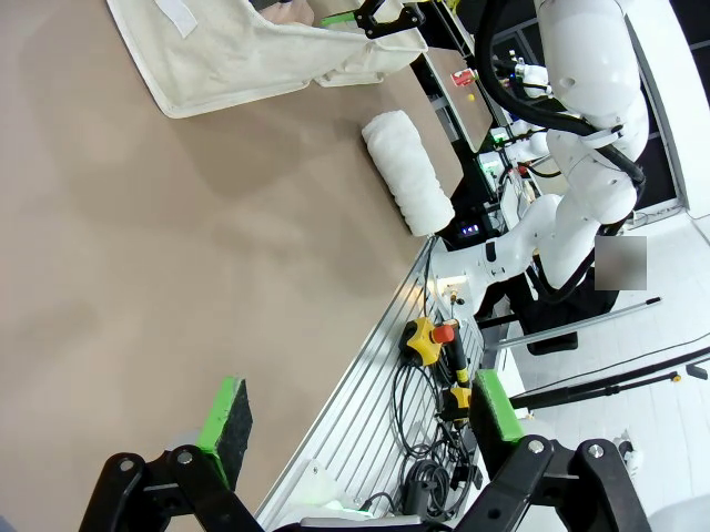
depth separation the point at (449,349) to the point at (638,21) (mm): 1732
more distant: the point at (402,74) or the ribbed metal rail seen at (333,442): point at (402,74)
direct distance the ribbed metal rail seen at (333,442)–the point at (133,169) (mm): 487
the point at (133,169) distance from viewpoint (mm): 291
the point at (111,501) observed depth (mm): 75
measured depth of the point at (212,321) (mm): 319
the point at (212,321) ↔ the point at (111,501) distance (mm): 251
